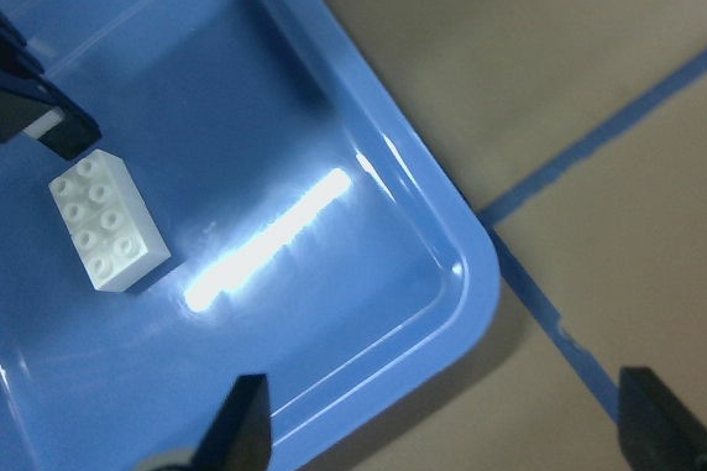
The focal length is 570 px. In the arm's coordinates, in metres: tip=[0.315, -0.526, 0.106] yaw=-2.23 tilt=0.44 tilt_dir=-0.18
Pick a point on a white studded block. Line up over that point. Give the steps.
White studded block: pixel (116, 239)
Spot straight below the gripper: (477, 364)
Error right in the image ≈ -0.179 m
Error up in the image ≈ 0.065 m
Image right, in the arm's axes = (cos(yaw), sin(yaw)) = (cos(-2.23), sin(-2.23)) = (-0.612, -0.790)
Image up, in the arm's axes = (-sin(yaw), cos(yaw)) = (0.790, -0.612)
Move = error right × image right + error up × image up = -0.179 × (-0.612, -0.790) + 0.065 × (0.790, -0.612) = (0.161, 0.102) m
New position = tip + move = (0.315, -0.526) + (0.161, 0.102) = (0.476, -0.424) m
Distance to move = √(0.161² + 0.102²) = 0.191 m
Lined up before moving (within 0.02 m)? 0.191 ≥ 0.02, so no
